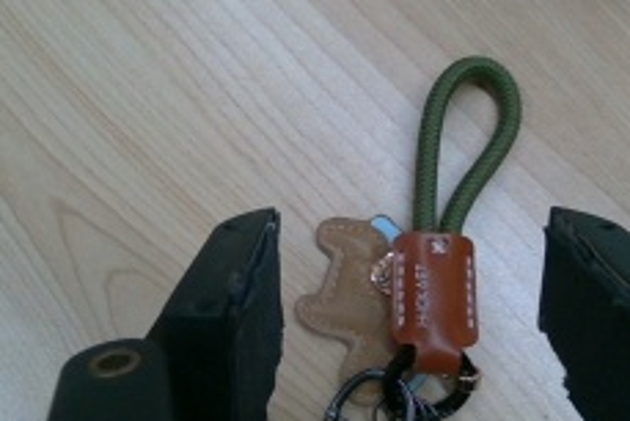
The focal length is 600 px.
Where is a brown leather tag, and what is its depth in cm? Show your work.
Position in the image: (433, 268)
Endpoints: (434, 235), (434, 372)
Size in the image = 372 - 235 = 137 px
Real size ≈ 3.9 cm
Distance from the camera = focal length · real size / size in the image = 600 · 3.9 / 137 = 17.1 cm
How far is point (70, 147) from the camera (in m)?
0.20
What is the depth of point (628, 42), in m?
0.21
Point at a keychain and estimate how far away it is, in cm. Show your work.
Position in the image: (394, 304)
Endpoints: (319, 239), (474, 263)
Size in the image = √((474 - 319)² + (263 - 239)²) = 157 px
Real size ≈ 4.9 cm
Distance from the camera = focal length · real size / size in the image = 600 · 4.9 / 157 = 18.7 cm
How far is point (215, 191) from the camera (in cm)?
19.7
